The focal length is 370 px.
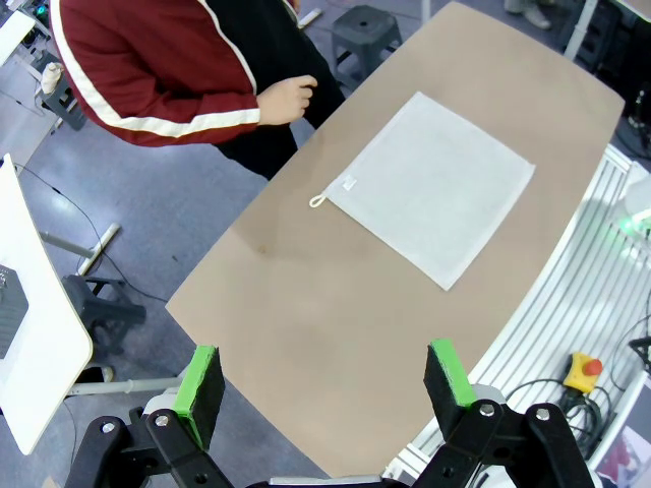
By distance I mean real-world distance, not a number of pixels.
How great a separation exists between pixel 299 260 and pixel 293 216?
0.338ft

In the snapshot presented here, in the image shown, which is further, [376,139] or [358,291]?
[376,139]

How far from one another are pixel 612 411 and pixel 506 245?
0.543m

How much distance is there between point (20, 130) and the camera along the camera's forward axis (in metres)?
2.419

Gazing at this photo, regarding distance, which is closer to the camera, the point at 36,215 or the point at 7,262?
the point at 7,262

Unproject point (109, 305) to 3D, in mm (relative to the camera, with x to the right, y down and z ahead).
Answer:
(-1055, 272, 1585)

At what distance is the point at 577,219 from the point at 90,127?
3.062 meters

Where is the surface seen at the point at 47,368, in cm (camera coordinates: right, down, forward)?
(-83.6, 35.7, 84.8)

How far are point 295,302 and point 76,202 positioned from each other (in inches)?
87.80

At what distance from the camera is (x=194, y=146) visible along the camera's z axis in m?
2.041

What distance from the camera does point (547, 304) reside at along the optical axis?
77.5 cm

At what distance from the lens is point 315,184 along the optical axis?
81.7 centimetres

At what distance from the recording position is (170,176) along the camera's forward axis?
2.020 metres

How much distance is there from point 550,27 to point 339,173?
2199 mm

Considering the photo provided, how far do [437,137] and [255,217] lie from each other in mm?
454

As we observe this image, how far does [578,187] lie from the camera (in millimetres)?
694

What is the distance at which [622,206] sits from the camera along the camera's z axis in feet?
2.528

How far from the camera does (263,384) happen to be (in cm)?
72.0

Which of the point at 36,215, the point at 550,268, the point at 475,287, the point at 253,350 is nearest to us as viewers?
the point at 475,287

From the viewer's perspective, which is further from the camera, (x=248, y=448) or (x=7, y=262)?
(x=248, y=448)

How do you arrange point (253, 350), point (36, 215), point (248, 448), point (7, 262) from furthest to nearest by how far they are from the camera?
point (36, 215), point (248, 448), point (7, 262), point (253, 350)

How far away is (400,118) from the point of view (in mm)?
821

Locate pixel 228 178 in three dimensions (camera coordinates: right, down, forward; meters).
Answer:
(-0.520, -0.388, 1.926)
